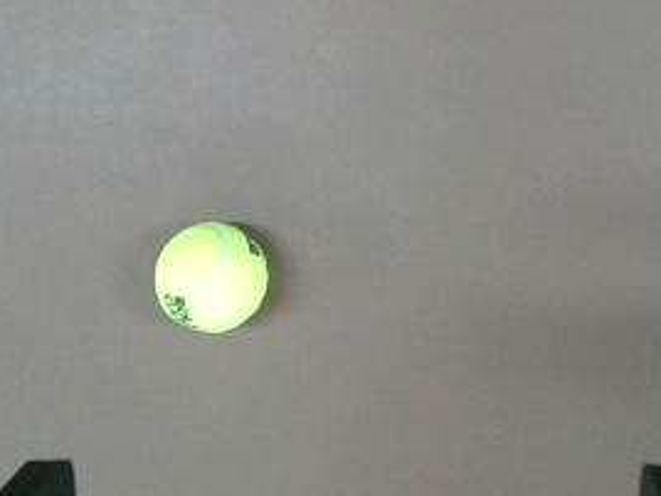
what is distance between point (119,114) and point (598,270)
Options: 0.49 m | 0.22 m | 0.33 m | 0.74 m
0.33 m
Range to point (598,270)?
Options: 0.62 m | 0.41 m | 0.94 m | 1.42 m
0.62 m
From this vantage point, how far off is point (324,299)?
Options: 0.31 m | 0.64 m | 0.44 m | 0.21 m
0.64 m
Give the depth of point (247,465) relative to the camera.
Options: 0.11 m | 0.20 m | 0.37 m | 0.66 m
0.66 m
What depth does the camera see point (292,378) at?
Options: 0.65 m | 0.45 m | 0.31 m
0.65 m
